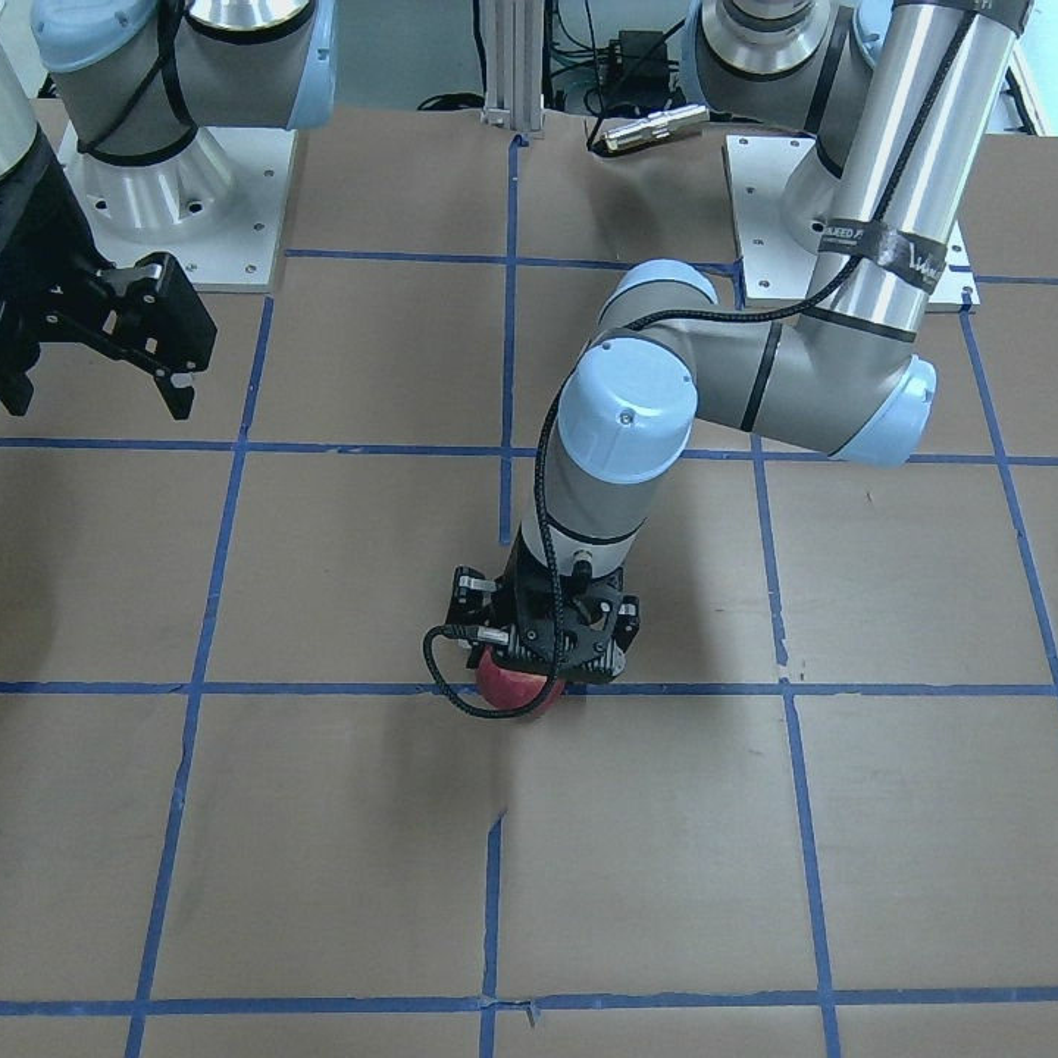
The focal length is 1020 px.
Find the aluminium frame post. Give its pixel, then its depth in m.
(510, 31), 1.090 m
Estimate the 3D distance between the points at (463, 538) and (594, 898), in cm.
33.0
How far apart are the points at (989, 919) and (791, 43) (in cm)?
75.4
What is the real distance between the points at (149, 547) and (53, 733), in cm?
17.5
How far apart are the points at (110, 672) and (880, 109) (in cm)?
71.2
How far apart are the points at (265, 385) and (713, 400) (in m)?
0.522
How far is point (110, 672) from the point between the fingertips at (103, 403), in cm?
34.3
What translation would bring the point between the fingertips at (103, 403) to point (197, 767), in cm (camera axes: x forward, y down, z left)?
22.5, 25.7, 3.2
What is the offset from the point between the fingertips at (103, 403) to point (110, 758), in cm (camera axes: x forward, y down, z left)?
22.7, 25.0, 10.1
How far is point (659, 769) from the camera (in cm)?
82.6
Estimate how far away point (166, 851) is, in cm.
77.5
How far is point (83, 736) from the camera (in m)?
0.818
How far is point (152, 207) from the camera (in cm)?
103.6
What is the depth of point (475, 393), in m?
1.002
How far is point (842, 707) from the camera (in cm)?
86.2
